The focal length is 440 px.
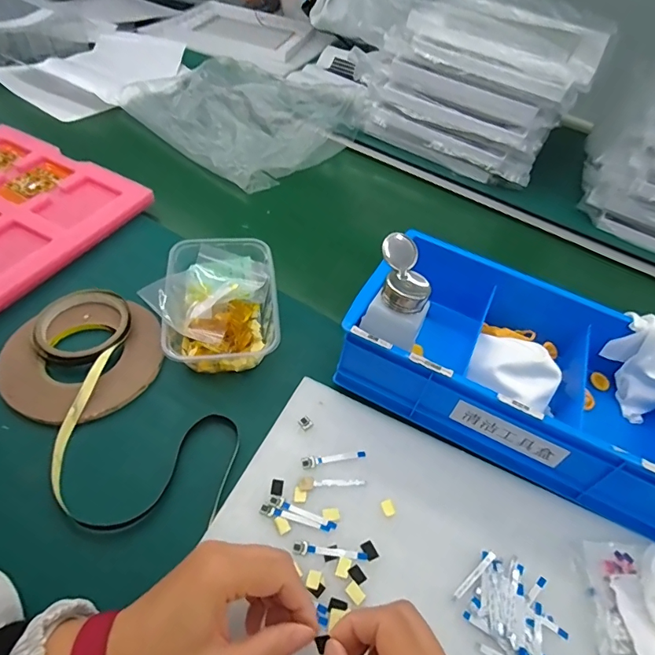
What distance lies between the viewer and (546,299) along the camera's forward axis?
1.656 feet

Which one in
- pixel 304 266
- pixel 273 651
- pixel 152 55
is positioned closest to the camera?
pixel 273 651

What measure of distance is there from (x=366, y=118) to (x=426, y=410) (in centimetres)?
59.1

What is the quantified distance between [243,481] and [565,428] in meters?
0.274

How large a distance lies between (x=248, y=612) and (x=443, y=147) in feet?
2.350

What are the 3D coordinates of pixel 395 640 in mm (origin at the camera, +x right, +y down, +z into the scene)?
(38, 175, 247)

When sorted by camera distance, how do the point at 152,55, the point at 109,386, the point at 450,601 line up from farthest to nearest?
1. the point at 152,55
2. the point at 109,386
3. the point at 450,601

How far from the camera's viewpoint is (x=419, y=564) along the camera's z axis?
0.358 metres

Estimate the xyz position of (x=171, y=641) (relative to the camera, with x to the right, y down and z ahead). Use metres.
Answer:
(-0.088, 0.176, 0.248)

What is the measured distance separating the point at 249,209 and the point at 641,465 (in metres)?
0.563

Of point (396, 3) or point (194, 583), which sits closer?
point (194, 583)

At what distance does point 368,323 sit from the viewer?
0.402 meters

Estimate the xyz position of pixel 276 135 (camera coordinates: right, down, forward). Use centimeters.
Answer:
(-9.2, -34.3, 79.3)

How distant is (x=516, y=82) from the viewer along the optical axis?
2.210 ft

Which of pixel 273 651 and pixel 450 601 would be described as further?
pixel 450 601

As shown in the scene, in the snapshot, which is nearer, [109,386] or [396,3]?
[109,386]

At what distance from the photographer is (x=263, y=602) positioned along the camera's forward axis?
1.010ft

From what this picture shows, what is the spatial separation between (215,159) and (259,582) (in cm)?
61.9

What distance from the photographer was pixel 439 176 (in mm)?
801

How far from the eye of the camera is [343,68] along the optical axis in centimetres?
104.6

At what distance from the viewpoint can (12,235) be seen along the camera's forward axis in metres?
0.552

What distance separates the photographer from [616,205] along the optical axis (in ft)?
2.293

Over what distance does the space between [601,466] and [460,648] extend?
0.617ft
